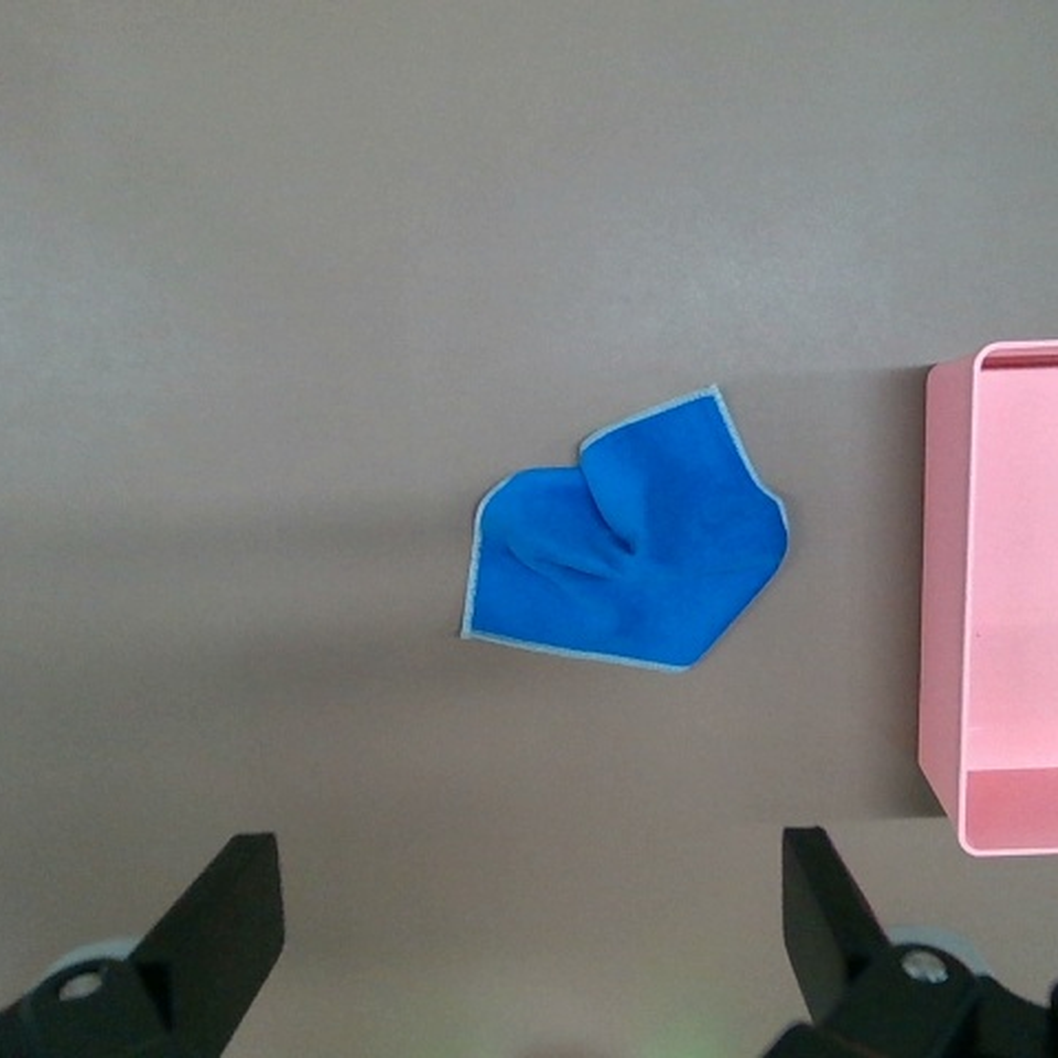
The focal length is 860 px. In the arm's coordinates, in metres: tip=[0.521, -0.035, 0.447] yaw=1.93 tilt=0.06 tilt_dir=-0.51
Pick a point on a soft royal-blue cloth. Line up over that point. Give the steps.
Soft royal-blue cloth: pixel (622, 556)
Where the gripper would land: (600, 520)
Error right in the image: about 0.015 m
Error up in the image: about -0.022 m
Image right, in the arm's axes = (cos(yaw), sin(yaw)) = (cos(1.93), sin(1.93)) = (-0.352, 0.936)
Image up, in the arm's axes = (-sin(yaw), cos(yaw)) = (-0.936, -0.352)
Move = error right * image right + error up * image up = 0.015 * (-0.352, 0.936) + (-0.022) * (-0.936, -0.352) = (0.015, 0.022) m
Target = tip + move = (0.521, -0.035) + (0.015, 0.022) = (0.536, -0.013) m
Distance to move = sqrt(0.015^2 + 0.022^2) = 0.027 m
Lined up already (within 0.02 m)? 0.027 >= 0.02, so no
